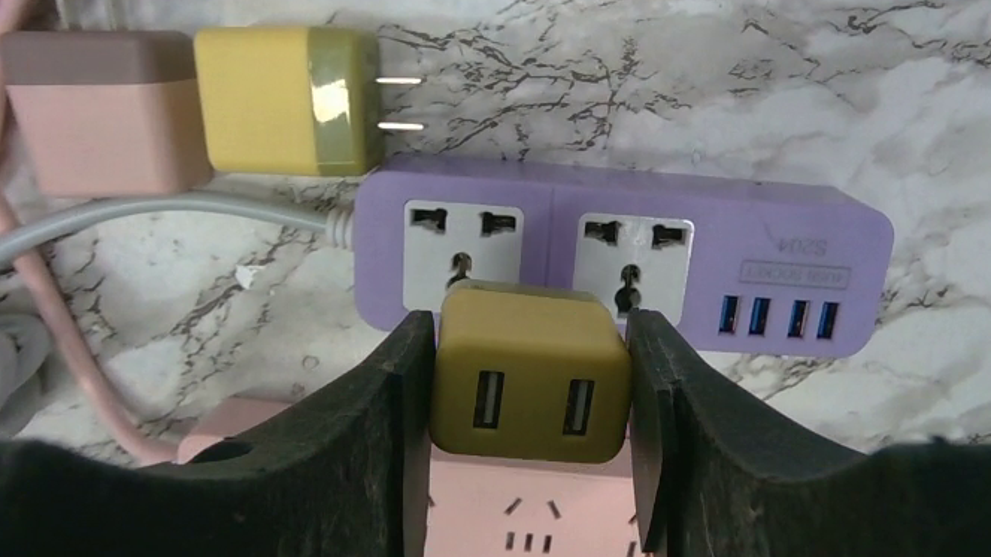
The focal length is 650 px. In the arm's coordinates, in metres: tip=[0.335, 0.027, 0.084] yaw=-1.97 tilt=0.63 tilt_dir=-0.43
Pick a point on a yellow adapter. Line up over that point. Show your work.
Yellow adapter: at (530, 378)
Spot straight below the gripper: (539, 324)
Gap right in the image ≈ -0.002 m
Gap up in the image ≈ 0.001 m
Image right, in the arm's axes = (cos(yaw), sin(yaw)) = (cos(-1.97), sin(-1.97)) = (-0.389, -0.921)
Image up, in the arm's axes = (-sin(yaw), cos(yaw)) = (0.921, -0.389)
Move = gap right × image right + gap up × image up = -0.002 × (-0.389, -0.921) + 0.001 × (0.921, -0.389) = (0.002, 0.001) m
New position = tip + move = (0.335, 0.027) + (0.002, 0.001) = (0.337, 0.028) m
Length of the move = √(0.002² + 0.001²) = 0.002 m
Lined up before the move (within 0.02 m)? 0.002 < 0.02, so yes
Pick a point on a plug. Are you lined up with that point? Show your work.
Plug: at (100, 82)
Spot straight below the gripper: (539, 324)
Gap right in the image ≈ -0.118 m
Gap up in the image ≈ 0.056 m
Image right, in the arm's axes = (cos(yaw), sin(yaw)) = (cos(-1.97), sin(-1.97)) = (-0.389, -0.921)
Image up, in the arm's axes = (-sin(yaw), cos(yaw)) = (0.921, -0.389)
Move = gap right × image right + gap up × image up = -0.118 × (-0.389, -0.921) + 0.056 × (0.921, -0.389) = (0.097, 0.087) m
New position = tip + move = (0.335, 0.027) + (0.097, 0.087) = (0.432, 0.114) m
Length of the move = √(0.097² + 0.087²) = 0.130 m
Lined up (within 0.02 m)? 0.130 ≥ 0.02, so no
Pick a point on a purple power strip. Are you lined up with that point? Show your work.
Purple power strip: at (790, 247)
Spot straight below the gripper: (539, 324)
Gap right in the image ≈ 0.074 m
Gap up in the image ≈ 0.006 m
Image right, in the arm's axes = (cos(yaw), sin(yaw)) = (cos(-1.97), sin(-1.97)) = (-0.389, -0.921)
Image up, in the arm's axes = (-sin(yaw), cos(yaw)) = (0.921, -0.389)
Move = gap right × image right + gap up × image up = 0.074 × (-0.389, -0.921) + 0.006 × (0.921, -0.389) = (-0.023, -0.070) m
New position = tip + move = (0.335, 0.027) + (-0.023, -0.070) = (0.312, -0.043) m
Length of the move = √((-0.023)² + (-0.070)²) = 0.074 m
Lined up (within 0.02 m)? 0.074 ≥ 0.02, so no
